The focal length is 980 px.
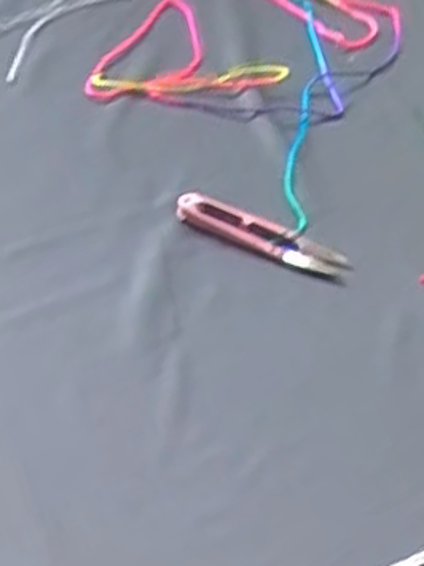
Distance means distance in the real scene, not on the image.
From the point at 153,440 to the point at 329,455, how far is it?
0.083 meters

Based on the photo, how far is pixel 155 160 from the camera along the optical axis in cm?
60.5

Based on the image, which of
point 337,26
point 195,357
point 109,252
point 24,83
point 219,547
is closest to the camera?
point 219,547

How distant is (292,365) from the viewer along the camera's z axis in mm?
489

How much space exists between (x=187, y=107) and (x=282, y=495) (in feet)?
0.981

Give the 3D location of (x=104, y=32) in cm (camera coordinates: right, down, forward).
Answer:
(-7.5, -17.5, 71.4)

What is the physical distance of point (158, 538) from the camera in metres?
0.423

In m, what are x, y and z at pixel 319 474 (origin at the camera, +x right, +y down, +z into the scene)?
(0.050, 0.088, 0.447)

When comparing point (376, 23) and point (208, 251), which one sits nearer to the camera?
point (208, 251)

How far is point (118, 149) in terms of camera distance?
0.613 metres

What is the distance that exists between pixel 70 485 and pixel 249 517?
3.23 inches

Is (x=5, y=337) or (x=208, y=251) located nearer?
(x=5, y=337)

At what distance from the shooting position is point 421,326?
521 millimetres

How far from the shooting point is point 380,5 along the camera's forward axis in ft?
2.496

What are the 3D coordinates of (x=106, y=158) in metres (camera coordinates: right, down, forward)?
(-0.064, -0.074, 0.604)

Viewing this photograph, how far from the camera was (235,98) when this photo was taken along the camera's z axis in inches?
25.71

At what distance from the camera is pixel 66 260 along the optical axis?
541 mm

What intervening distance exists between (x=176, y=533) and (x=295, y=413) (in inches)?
3.33

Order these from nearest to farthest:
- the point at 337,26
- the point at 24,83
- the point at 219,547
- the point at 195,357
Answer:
the point at 219,547, the point at 195,357, the point at 24,83, the point at 337,26

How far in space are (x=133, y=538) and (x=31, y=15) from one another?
440 mm

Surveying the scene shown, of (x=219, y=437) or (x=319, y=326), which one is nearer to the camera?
(x=219, y=437)

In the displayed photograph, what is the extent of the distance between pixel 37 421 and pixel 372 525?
0.164m

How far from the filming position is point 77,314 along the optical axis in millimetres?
515
